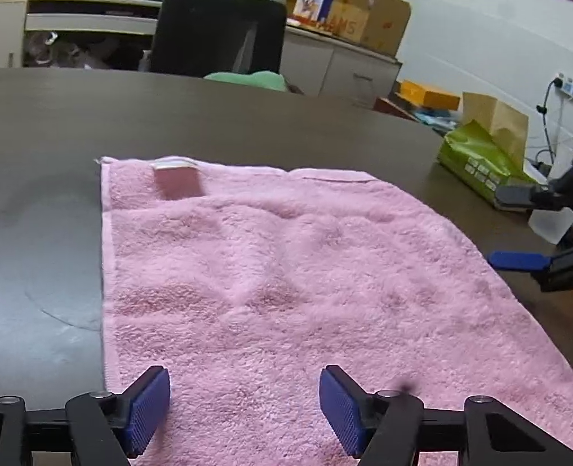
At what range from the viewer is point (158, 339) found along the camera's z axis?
171 millimetres

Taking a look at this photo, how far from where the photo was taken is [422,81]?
1.796 metres

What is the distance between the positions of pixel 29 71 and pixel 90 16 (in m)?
0.990

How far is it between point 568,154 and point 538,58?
1.125 metres

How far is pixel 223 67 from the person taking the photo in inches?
52.20

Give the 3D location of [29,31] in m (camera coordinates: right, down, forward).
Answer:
(-0.848, -0.722, 1.123)

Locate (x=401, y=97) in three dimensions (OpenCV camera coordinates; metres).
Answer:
(0.440, -0.516, 1.503)

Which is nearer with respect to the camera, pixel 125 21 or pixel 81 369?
pixel 81 369

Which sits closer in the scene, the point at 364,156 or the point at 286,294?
the point at 286,294

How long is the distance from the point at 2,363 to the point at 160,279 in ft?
0.285

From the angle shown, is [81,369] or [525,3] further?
[525,3]

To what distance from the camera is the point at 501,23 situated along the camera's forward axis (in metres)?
1.389

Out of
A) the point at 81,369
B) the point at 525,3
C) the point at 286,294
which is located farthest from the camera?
the point at 525,3

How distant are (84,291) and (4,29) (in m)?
1.397

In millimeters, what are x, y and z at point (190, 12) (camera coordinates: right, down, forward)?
(-289, -720, 1201)

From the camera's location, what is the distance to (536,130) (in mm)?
1316

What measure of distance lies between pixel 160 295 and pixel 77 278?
47mm

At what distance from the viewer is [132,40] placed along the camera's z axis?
1488mm

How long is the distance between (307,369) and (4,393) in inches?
5.14

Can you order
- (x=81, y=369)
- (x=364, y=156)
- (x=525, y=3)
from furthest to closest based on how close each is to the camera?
(x=525, y=3) → (x=364, y=156) → (x=81, y=369)

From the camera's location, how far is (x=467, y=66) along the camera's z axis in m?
1.570

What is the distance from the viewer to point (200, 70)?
4.248ft

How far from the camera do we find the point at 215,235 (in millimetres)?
244
